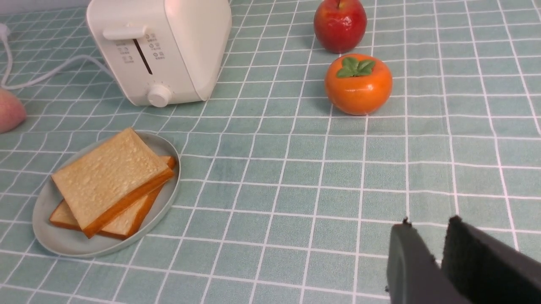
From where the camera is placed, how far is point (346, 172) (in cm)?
44.7

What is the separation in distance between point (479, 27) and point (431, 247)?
0.388 meters

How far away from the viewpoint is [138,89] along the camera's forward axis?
545mm

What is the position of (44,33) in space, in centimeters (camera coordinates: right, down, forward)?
(-53.0, -28.5, 86.9)

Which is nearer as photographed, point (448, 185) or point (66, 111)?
point (448, 185)

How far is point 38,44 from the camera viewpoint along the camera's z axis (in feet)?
2.745

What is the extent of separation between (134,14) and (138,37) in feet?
0.090

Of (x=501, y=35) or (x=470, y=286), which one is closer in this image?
(x=470, y=286)

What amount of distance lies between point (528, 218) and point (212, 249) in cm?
31.6

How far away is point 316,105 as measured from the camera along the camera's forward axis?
1.747 ft

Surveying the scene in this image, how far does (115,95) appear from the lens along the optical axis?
63.7 centimetres

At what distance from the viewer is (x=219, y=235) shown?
0.422m

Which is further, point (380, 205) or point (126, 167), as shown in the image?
point (126, 167)

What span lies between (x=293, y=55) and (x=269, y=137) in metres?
0.185

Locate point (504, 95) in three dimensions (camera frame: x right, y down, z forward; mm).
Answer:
(282, -79, 482)

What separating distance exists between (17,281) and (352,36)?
53.1 cm

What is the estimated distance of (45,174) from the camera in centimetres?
53.7

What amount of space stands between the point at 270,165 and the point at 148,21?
0.749ft

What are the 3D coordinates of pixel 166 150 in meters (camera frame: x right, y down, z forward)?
(-0.149, -0.011, 0.511)

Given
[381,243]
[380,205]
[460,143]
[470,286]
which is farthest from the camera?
[460,143]

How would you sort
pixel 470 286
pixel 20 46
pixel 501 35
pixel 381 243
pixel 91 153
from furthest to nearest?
pixel 20 46 > pixel 501 35 > pixel 91 153 > pixel 381 243 > pixel 470 286

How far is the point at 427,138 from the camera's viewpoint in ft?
1.501

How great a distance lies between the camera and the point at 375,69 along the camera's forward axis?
0.472m
